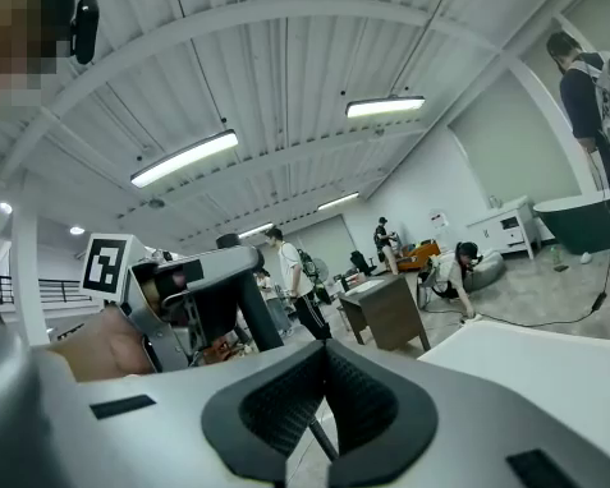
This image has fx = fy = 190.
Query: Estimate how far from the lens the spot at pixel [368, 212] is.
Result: It's about 559.6 cm away.
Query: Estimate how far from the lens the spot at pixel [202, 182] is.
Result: It's about 255.9 cm away.
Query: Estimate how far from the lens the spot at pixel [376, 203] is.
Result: It's about 537.0 cm away.
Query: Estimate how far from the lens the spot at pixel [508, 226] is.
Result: It's about 186.7 cm away.
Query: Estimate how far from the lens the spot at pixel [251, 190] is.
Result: It's about 350.9 cm away.
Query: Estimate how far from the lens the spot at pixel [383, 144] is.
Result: It's about 347.5 cm away.
